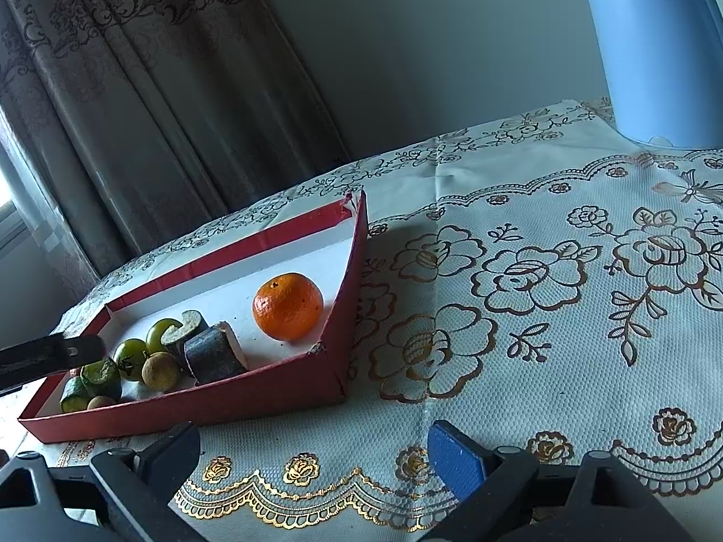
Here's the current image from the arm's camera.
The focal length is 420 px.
Sliding the yellow-green fruit @ x=161, y=373 toward the orange @ x=288, y=305? Push it left or right, as the camera sees it?
Answer:
right
If the photo were rotated 180 degrees, which side of the yellow-green fruit @ x=161, y=373 would the orange @ x=288, y=305 be on, right or left?
Answer:
left
